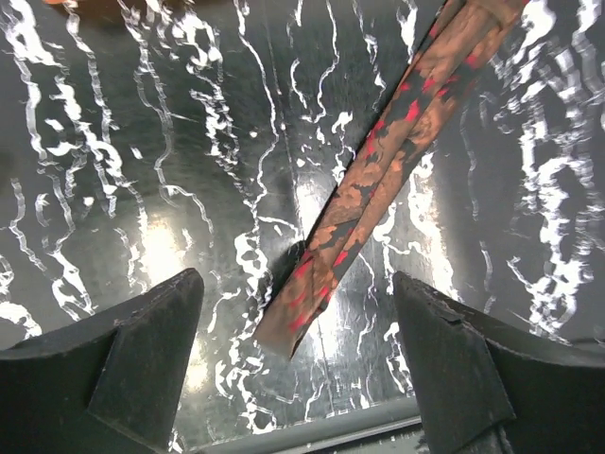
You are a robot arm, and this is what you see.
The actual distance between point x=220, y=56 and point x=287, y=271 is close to 0.200 m.
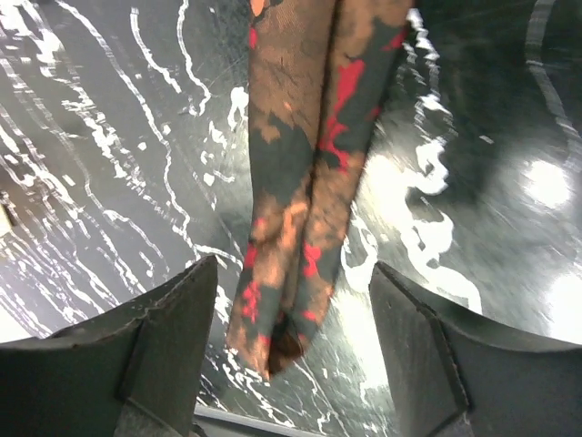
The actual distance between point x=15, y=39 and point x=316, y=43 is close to 0.201 m.
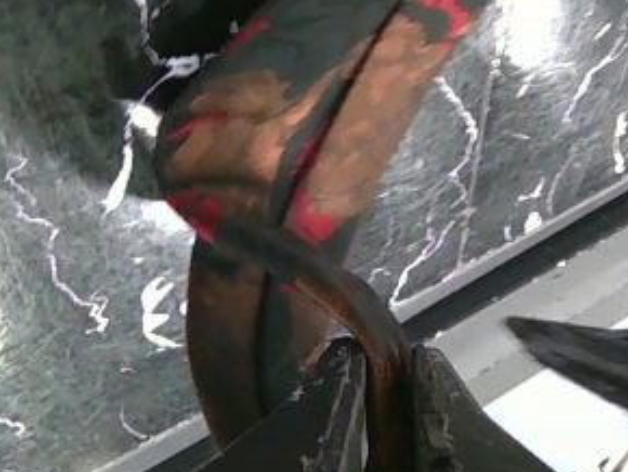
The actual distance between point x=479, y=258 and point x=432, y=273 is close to 0.023 m.
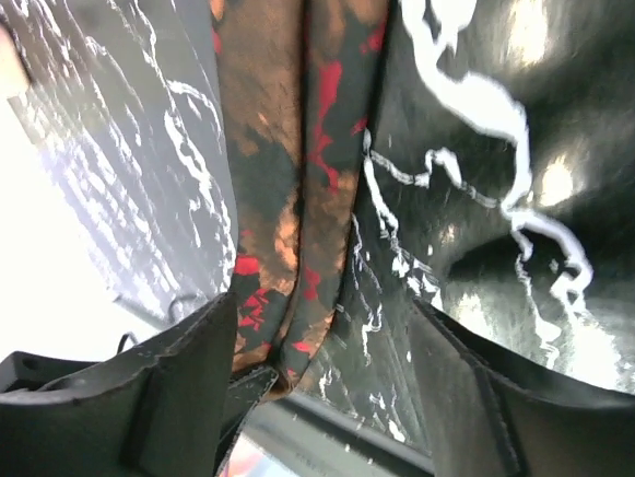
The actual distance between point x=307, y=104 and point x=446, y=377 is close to 0.094 m.
